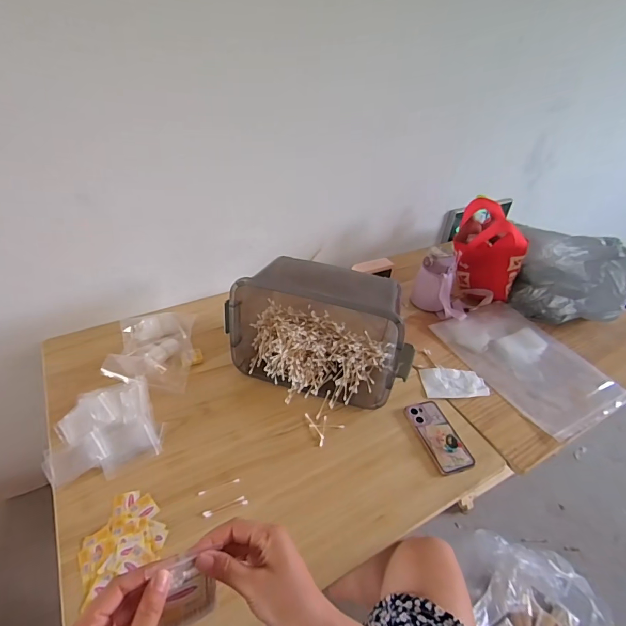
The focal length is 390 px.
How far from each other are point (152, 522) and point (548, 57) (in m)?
1.977

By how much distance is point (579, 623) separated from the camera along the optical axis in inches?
39.73

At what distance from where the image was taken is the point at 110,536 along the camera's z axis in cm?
64.4

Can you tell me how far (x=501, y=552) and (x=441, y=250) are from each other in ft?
2.556

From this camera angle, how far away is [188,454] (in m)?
0.768

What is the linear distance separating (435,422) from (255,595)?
23.57 inches

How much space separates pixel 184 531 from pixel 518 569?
72.8 cm

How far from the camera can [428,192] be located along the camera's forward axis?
4.694 feet

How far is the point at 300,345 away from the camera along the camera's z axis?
93.3 centimetres

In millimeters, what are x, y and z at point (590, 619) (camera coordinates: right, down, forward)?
(720, 795, 1024)

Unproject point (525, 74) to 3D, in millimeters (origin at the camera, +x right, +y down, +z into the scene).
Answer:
(848, -951, 1572)

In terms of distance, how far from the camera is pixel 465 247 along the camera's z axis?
4.027 ft

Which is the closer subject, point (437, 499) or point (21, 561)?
point (437, 499)

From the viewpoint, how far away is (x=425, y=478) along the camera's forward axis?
763 millimetres

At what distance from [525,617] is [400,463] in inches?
25.30

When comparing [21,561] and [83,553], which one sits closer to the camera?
[83,553]

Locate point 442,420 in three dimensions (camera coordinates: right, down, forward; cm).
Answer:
(28.3, 23.5, 85.8)

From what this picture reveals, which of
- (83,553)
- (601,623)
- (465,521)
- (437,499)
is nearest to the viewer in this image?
(83,553)

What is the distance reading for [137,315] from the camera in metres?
1.049

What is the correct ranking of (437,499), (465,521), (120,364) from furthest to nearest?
1. (465,521)
2. (120,364)
3. (437,499)

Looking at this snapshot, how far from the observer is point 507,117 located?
65.51 inches

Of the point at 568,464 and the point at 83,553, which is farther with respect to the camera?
the point at 568,464

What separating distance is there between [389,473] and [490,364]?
0.442 m
